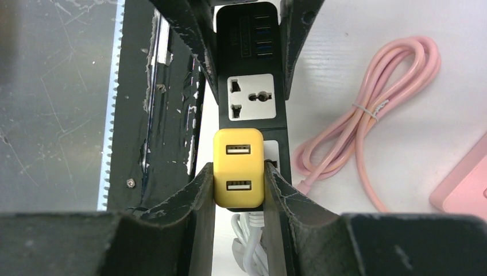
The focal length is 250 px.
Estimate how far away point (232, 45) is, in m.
0.19
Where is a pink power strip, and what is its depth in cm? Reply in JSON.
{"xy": [459, 196], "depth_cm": 21.0}
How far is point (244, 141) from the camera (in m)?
0.13
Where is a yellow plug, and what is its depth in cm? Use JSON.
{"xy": [237, 142], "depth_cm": 12.5}
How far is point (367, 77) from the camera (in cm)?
24.4
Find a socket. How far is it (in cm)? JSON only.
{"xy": [251, 88], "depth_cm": 18.1}
